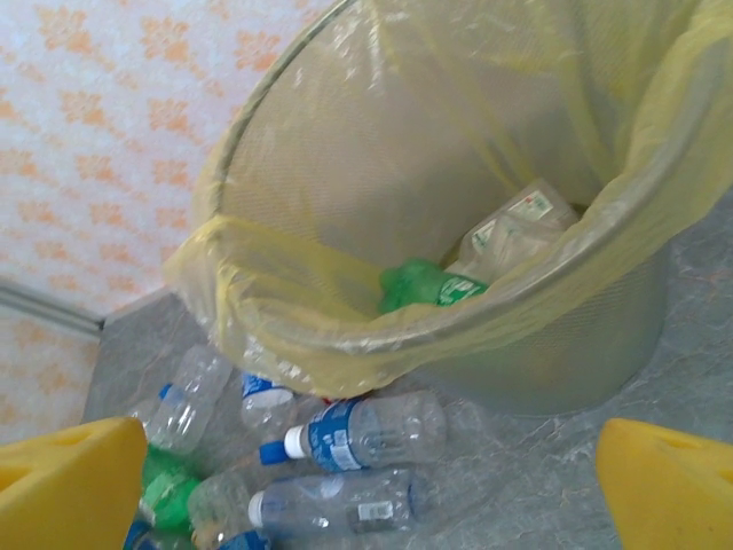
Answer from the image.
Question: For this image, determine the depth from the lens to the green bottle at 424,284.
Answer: Around 35.3 cm

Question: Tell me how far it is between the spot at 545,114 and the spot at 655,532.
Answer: Around 32.5 cm

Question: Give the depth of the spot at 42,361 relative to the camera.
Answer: Around 79.8 cm

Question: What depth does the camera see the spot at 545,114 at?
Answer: Around 34.3 cm

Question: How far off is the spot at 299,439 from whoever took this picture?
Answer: Around 44.8 cm

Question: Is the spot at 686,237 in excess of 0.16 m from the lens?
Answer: Yes

